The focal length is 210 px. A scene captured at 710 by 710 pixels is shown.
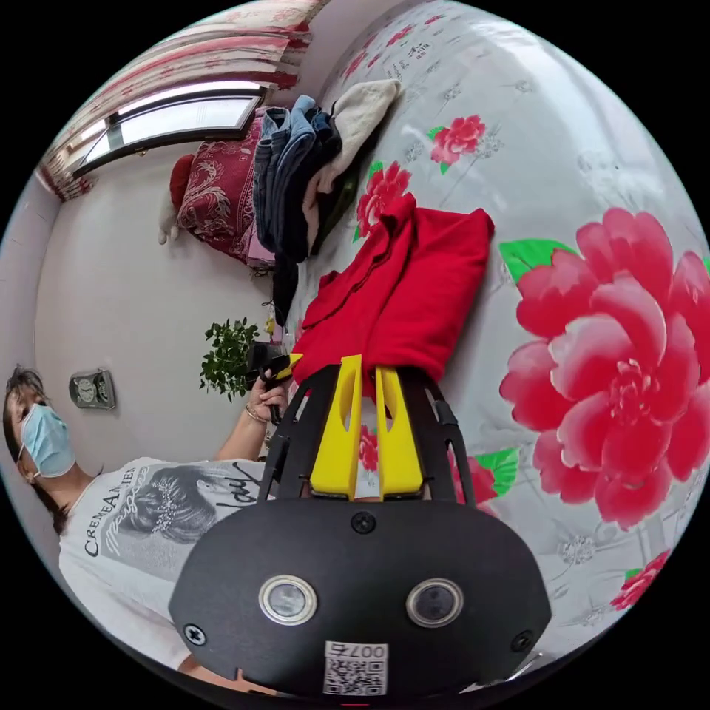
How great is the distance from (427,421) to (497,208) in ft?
0.608

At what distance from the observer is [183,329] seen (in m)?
1.069

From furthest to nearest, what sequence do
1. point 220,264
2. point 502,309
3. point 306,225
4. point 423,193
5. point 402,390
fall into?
point 220,264
point 306,225
point 423,193
point 502,309
point 402,390

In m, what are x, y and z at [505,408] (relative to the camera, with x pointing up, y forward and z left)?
(-0.035, 0.136, -0.117)

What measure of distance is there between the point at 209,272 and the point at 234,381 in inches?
34.41

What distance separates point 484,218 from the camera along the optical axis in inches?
5.05

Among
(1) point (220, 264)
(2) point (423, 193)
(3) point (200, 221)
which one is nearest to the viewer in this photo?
(2) point (423, 193)

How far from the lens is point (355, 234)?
352mm

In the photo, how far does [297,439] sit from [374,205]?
365mm

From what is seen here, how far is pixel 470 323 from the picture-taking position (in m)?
0.165

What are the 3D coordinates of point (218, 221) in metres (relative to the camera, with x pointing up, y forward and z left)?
(0.798, 0.859, 0.777)

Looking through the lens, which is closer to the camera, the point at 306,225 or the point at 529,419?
the point at 529,419

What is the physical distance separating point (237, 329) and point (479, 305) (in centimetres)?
99.8

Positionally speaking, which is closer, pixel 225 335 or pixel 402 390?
pixel 402 390

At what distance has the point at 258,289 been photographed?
4.346ft

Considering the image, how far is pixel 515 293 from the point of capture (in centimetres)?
12.6

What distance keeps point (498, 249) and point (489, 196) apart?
0.055 metres

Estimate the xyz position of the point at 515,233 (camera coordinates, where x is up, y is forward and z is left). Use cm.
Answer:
(10.2, 11.6, -12.5)

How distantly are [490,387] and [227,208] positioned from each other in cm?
131.5

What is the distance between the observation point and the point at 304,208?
1.277 ft

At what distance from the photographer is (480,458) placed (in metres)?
0.154

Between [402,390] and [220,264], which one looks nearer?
[402,390]

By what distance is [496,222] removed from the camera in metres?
0.128
